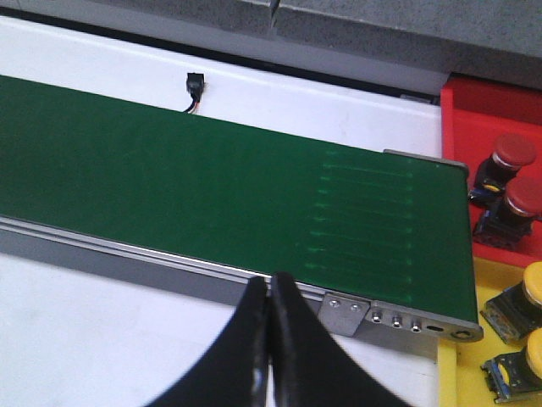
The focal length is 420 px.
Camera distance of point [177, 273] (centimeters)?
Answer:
Close to 33.1 cm.
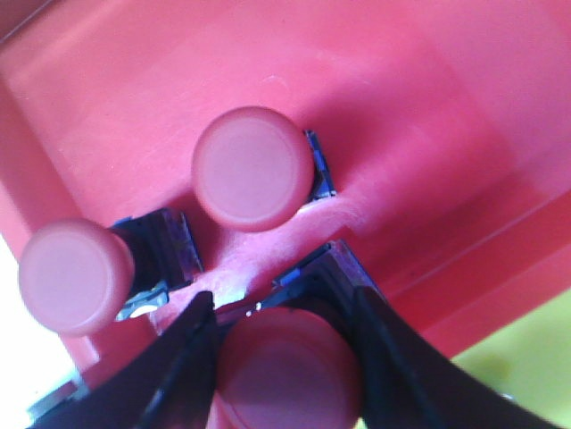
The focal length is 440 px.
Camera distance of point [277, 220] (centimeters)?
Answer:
Close to 13.2 cm.
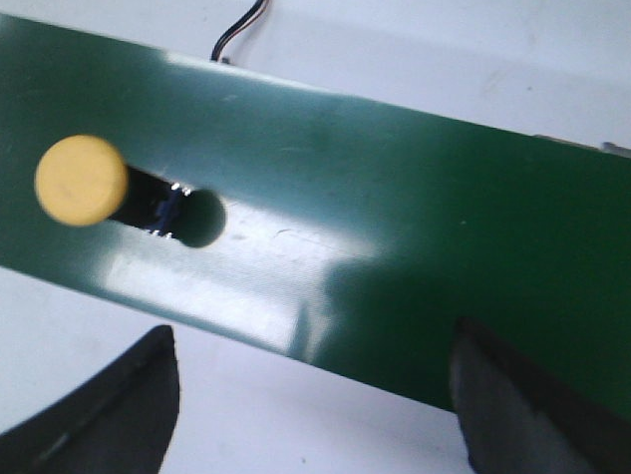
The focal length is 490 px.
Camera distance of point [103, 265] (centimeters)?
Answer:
Close to 27.1 cm.
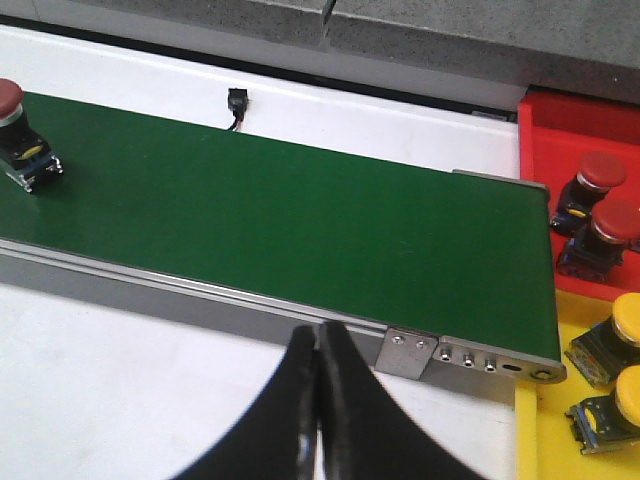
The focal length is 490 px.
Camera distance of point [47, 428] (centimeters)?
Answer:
Close to 33.6 cm.
